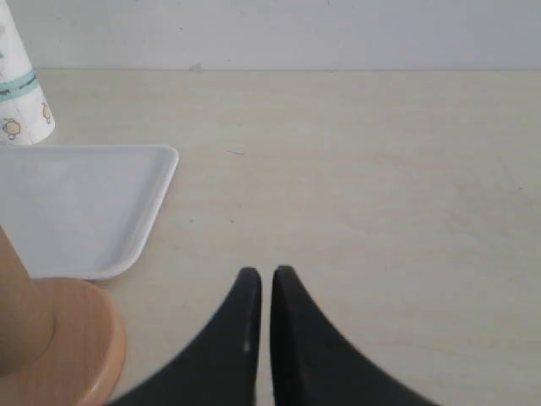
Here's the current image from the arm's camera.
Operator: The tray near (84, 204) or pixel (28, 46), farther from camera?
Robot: pixel (28, 46)
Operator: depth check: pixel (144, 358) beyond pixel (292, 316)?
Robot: Yes
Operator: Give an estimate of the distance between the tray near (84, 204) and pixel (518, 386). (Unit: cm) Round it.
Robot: 38
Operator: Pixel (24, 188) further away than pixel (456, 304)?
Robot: Yes
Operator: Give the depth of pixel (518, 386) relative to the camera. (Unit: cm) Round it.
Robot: 25
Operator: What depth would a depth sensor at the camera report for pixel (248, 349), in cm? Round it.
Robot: 8
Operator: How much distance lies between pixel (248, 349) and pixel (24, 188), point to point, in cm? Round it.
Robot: 45
